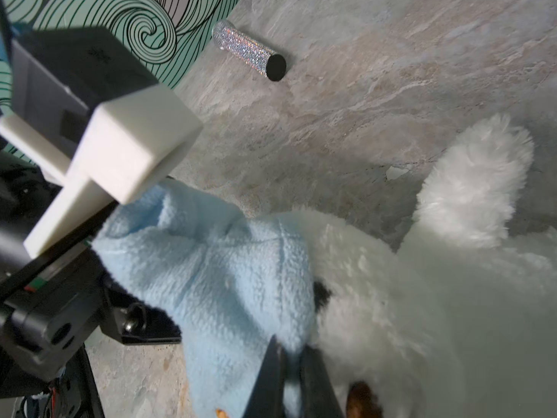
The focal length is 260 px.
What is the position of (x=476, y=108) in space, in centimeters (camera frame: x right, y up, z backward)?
(18.8, 8.9, -23.3)

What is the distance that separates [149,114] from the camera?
8.4 cm

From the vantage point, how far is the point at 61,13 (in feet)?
1.583

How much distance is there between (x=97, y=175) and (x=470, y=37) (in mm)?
361

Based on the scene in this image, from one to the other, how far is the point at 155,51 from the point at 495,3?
0.628 metres

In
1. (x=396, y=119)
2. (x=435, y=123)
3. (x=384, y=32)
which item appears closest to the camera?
(x=435, y=123)

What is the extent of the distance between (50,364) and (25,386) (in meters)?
0.354

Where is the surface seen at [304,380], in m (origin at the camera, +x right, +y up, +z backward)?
(0.007, -0.043, -0.070)

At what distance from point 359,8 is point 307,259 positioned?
0.427m

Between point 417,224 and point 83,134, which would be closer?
point 83,134

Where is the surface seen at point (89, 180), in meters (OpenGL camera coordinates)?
(-0.063, 0.009, -0.089)

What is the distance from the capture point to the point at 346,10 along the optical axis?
0.392 m

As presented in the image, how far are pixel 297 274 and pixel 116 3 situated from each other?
68.1cm

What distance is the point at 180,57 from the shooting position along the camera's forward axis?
63.0cm

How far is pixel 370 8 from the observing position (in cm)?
36.6

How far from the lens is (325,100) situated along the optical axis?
1.114ft

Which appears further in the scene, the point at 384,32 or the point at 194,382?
the point at 384,32

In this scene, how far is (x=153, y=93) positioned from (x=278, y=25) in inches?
19.23

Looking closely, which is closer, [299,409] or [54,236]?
[299,409]

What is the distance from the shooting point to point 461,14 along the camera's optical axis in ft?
0.922

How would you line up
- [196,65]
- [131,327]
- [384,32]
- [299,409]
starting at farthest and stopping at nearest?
[196,65] → [384,32] → [131,327] → [299,409]

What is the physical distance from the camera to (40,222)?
107 millimetres

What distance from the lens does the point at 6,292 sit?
0.103 m
